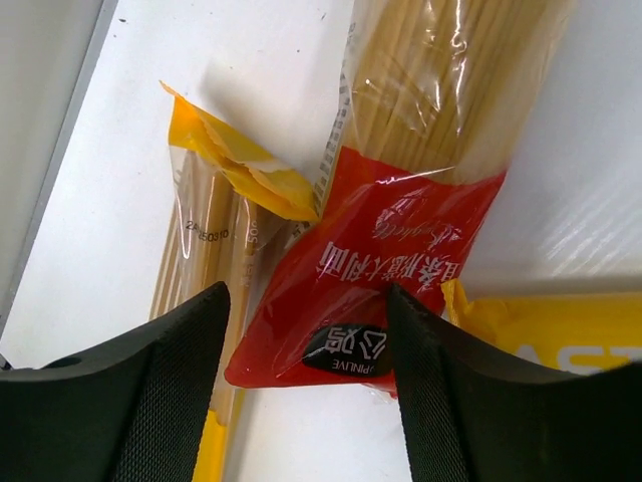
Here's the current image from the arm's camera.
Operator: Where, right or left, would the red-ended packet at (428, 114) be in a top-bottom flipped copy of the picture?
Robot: Right.
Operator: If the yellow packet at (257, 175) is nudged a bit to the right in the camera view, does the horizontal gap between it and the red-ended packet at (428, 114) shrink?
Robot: Yes.
